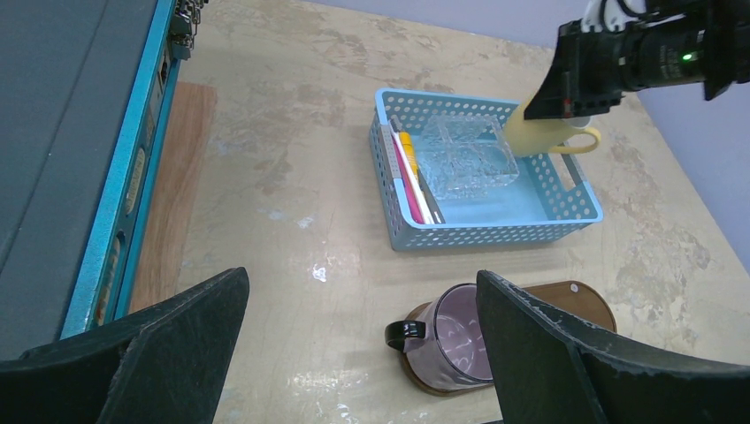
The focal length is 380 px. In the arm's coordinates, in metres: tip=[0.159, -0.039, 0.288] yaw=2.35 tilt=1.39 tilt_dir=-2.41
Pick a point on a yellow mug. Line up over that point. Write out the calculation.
Yellow mug: at (535, 136)
Going straight down, the gripper lands at: (294, 379)
Gap right in the image ≈ 0.276 m
Gap up in the image ≈ 0.301 m
Image right, in the arm's axes = (cos(yaw), sin(yaw)) = (cos(2.35), sin(2.35)) = (-0.703, 0.711)
Image up, in the arm's axes = (-sin(yaw), cos(yaw)) = (-0.711, -0.703)
Move = gap right · image right + gap up · image up = 0.276 · (-0.703, 0.711) + 0.301 · (-0.711, -0.703) = (-0.408, -0.015) m
New position = tip + move = (0.159, -0.039) + (-0.408, -0.015) = (-0.249, -0.054) m
Distance to move = √((-0.408)² + (-0.015)²) = 0.408 m
Lined up before moving (within 0.02 m)? 0.408 ≥ 0.02, so no
